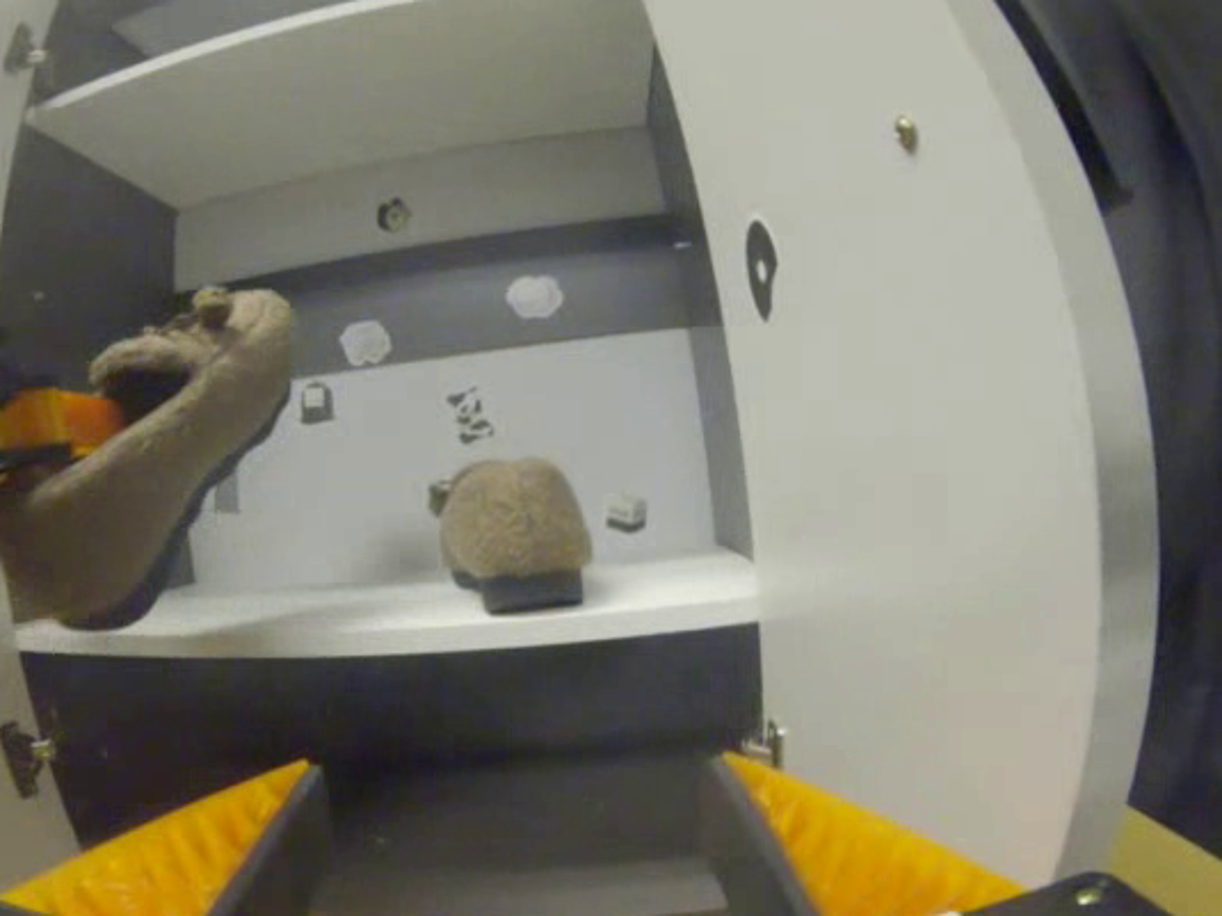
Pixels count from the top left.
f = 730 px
Does a 4.8 cm opening suffice to grasp the brown shoe at 515,537 across its width?
No

